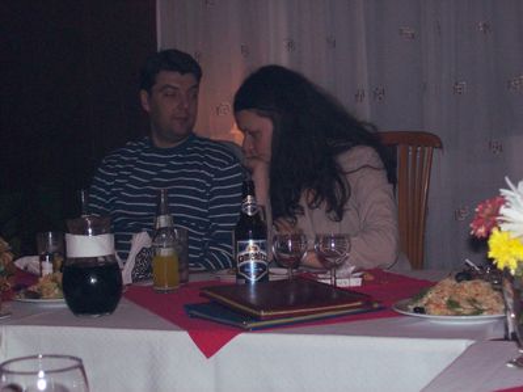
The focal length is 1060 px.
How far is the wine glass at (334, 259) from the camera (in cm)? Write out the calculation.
Edges: (334, 234), (334, 286)
True size: about 11.3 cm
Apparent size = 286 - 234 = 52 px
Depth = focal length * true size / apparent size = 1060 * 11.3 / 52 = 230.3 cm
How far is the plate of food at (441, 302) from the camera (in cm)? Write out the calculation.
Edges: (393, 304), (504, 304)
True size: about 21.6 cm
Apparent size = 504 - 393 = 111 px
Depth = focal length * true size / apparent size = 1060 * 21.6 / 111 = 206.3 cm
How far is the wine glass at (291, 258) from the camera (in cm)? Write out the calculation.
Edges: (289, 232), (289, 278)
True size: about 9.9 cm
Apparent size = 278 - 232 = 46 px
Depth = focal length * true size / apparent size = 1060 * 9.9 / 46 = 228.1 cm
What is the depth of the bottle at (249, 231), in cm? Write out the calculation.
Edges: (247, 180), (253, 283)
True size: about 22.4 cm
Apparent size = sqrt((253 - 247)^2 + (283 - 180)^2) = 103 px
Depth = focal length * true size / apparent size = 1060 * 22.4 / 103 = 230.5 cm
